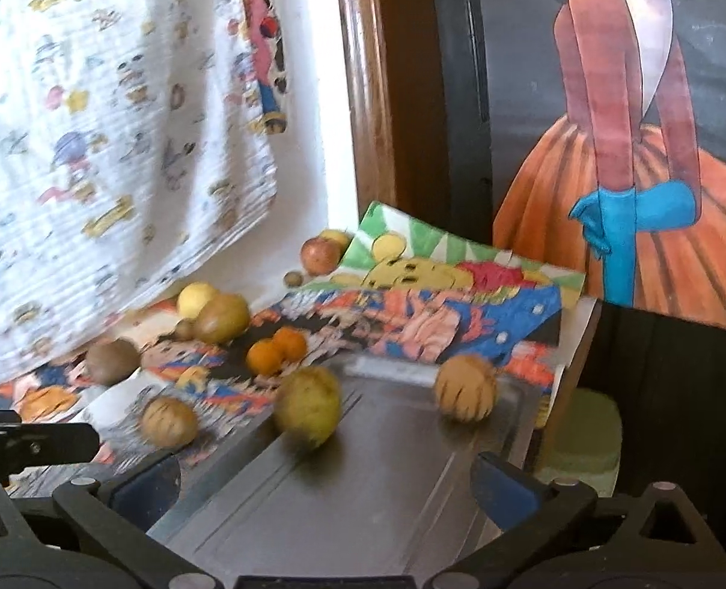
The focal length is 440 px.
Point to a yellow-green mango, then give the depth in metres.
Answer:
[308,408], 0.310 metres

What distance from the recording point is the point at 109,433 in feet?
1.087

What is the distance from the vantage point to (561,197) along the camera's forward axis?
0.788m

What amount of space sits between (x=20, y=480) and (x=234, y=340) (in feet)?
0.965

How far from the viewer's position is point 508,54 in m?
0.745

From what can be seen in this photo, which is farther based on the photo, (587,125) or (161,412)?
(587,125)

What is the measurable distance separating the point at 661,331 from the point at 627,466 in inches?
13.43

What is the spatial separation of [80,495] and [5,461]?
0.089 metres

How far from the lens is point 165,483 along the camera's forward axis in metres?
0.100

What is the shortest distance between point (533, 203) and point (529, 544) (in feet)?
2.788

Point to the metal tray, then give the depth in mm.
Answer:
[380, 504], 264 mm

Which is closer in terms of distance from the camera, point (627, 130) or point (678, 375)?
point (627, 130)

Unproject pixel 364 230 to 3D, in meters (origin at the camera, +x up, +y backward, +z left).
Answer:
(0.108, -0.759, -0.003)

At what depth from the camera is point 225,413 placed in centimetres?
36.8

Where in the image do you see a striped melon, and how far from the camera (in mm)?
[466,394], 320 mm

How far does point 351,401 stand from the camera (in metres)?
0.380

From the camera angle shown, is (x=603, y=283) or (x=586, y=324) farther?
(x=603, y=283)

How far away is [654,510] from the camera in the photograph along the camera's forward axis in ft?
0.216

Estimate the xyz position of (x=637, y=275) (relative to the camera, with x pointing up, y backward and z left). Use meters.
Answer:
(0.050, -0.742, -0.525)

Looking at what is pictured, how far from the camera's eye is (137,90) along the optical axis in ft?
1.468
